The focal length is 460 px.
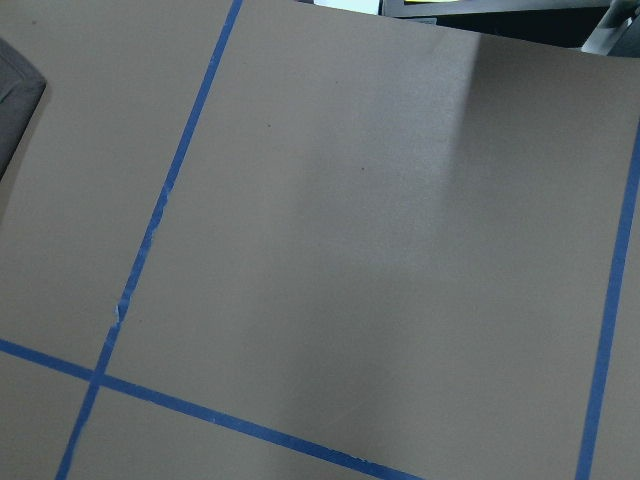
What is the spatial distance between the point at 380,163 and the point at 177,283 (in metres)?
0.215

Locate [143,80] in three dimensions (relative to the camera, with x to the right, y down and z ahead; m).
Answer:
(-0.180, -0.160, 0.469)

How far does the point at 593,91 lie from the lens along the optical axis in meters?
0.418

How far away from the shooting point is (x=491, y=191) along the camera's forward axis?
0.408 metres

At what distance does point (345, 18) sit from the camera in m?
0.461

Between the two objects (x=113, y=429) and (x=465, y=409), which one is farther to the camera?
(x=113, y=429)

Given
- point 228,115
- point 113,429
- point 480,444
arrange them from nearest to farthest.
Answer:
point 480,444
point 113,429
point 228,115

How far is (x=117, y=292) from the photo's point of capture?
0.422 metres

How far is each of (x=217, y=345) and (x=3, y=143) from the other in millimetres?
308

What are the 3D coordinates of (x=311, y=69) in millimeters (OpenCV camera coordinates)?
(-10, -165, 452)

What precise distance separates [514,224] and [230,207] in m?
0.253

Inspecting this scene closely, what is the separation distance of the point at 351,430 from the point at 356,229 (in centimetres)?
16.9

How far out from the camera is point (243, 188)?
17.02 inches

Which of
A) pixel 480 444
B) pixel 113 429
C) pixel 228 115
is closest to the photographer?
pixel 480 444

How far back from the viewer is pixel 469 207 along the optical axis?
0.407 metres

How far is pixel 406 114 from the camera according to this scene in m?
0.432

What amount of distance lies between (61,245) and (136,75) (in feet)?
0.608

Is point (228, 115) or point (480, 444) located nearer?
point (480, 444)

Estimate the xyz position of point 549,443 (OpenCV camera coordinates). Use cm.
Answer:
(17.8, 16.0, 36.0)

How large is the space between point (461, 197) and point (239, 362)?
242mm

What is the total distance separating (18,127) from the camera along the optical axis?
0.472 metres

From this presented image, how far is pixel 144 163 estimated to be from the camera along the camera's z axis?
449mm
